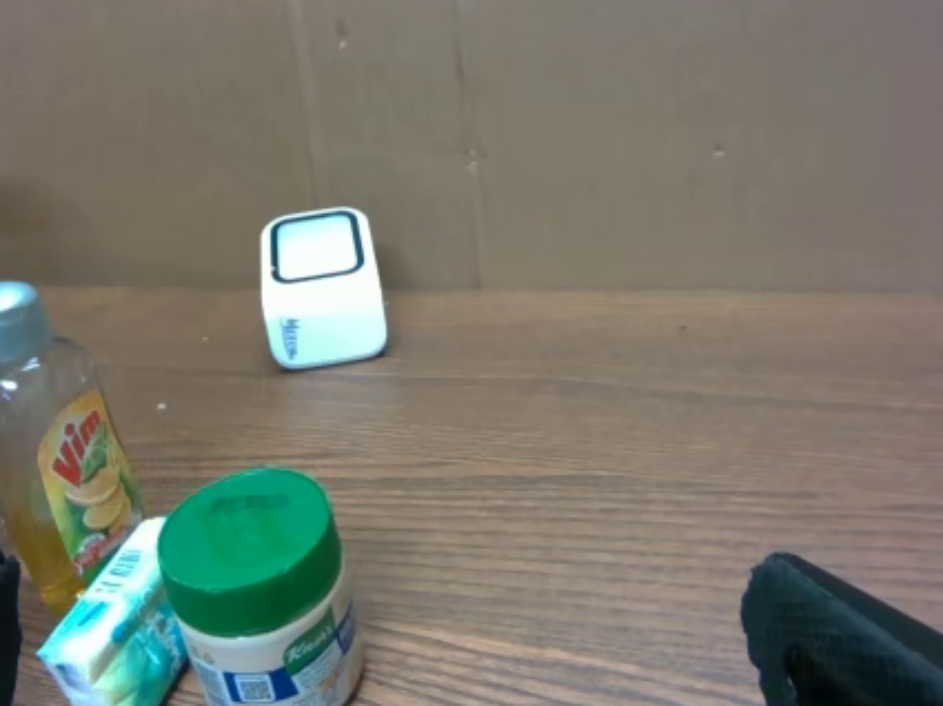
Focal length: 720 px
Q: move needed by the fingertips to reach the small code at pixel 211,680, gripper frame
Measure in centimetres. Roughly is fine.
A: 7 to the left, then 16 down, then 12 forward
Q: how much further does the gripper need to advance to be level with the yellow bottle
Measure in centimetres. Roughly is fine.
A: 19
Q: how much left or right till im lined up with the yellow bottle
Measure in centimetres. Roughly is fine.
A: 15 to the left
